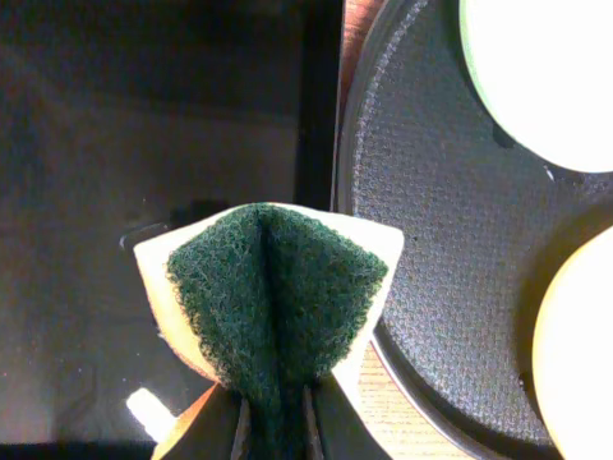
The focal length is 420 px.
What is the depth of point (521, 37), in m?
0.234
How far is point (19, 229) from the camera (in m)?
0.205
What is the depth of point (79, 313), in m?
0.211
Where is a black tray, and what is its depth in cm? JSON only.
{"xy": [494, 211], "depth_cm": 24.9}
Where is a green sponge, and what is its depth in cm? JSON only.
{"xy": [276, 280], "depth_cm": 8.5}
